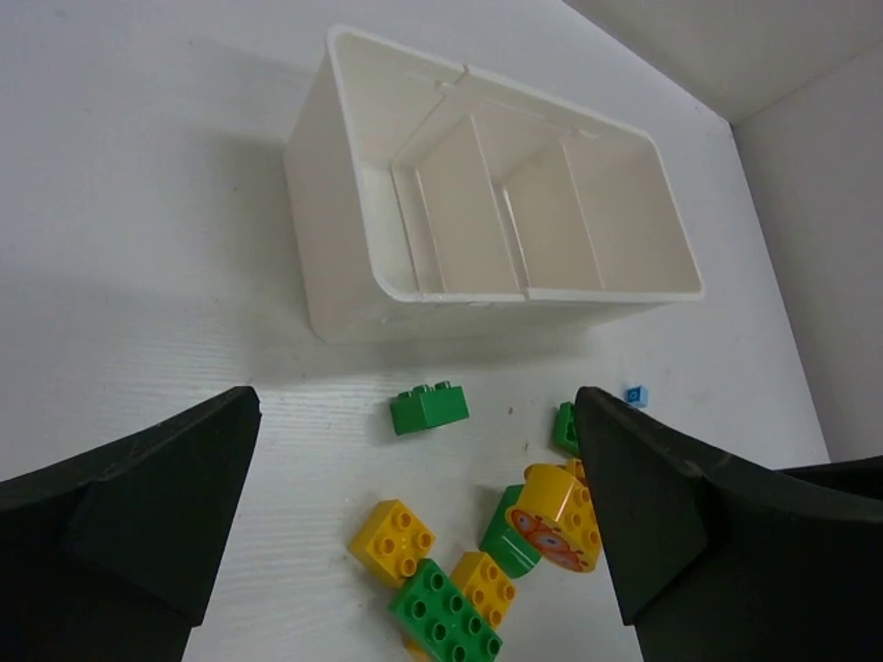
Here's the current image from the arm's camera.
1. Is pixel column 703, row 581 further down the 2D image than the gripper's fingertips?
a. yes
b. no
a. yes
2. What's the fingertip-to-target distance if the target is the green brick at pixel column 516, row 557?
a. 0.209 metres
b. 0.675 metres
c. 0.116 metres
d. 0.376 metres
a. 0.209 metres
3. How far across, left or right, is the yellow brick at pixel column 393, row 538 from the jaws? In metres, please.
0.020 metres to the left
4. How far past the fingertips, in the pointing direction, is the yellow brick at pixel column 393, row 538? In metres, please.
0.012 metres
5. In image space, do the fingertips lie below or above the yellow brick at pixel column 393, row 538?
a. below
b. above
b. above
